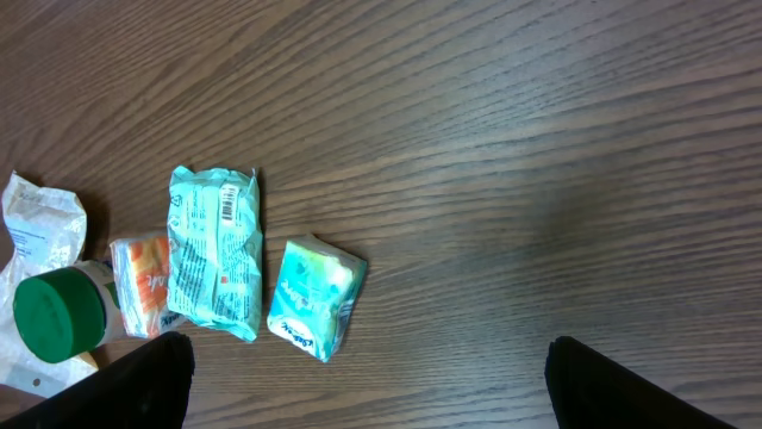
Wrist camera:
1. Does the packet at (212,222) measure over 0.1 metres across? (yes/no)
no
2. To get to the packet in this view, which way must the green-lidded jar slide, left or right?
right
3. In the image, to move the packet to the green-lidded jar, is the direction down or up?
down
